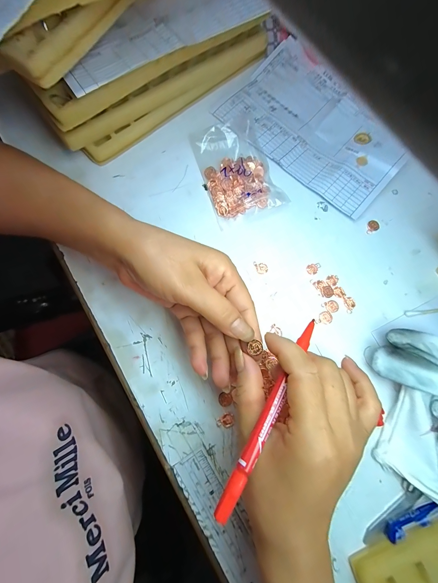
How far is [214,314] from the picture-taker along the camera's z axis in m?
0.171

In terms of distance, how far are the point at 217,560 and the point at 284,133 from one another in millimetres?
410

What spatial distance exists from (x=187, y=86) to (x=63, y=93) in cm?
12.3

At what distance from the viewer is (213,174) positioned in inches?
10.34

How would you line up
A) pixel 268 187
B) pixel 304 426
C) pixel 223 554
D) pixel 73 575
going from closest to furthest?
pixel 304 426 → pixel 73 575 → pixel 223 554 → pixel 268 187

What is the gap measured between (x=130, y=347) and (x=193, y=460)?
110mm

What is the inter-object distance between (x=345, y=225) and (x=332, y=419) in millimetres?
202

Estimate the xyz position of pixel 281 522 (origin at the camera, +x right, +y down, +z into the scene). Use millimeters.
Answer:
(34, 127, 139)

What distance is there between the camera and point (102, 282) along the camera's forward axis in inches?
9.53

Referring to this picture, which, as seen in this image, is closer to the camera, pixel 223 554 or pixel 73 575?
pixel 73 575

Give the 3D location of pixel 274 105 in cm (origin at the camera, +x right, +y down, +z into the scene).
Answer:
(6.7, -22.3, 29.6)

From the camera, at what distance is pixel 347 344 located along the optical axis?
237 millimetres

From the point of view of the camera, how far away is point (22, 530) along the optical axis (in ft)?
0.527

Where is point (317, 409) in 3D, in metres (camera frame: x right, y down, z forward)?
(0.055, 0.066, 0.140)

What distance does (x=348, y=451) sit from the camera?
143 millimetres

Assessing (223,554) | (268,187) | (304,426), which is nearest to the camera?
(304,426)

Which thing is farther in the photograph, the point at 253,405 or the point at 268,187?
the point at 268,187

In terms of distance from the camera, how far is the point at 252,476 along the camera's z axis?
14.9 centimetres

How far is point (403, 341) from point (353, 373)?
0.219 feet

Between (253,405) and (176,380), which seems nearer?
(253,405)

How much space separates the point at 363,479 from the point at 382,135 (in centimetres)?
35.1

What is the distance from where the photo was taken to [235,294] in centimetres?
18.3

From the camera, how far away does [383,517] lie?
207 millimetres
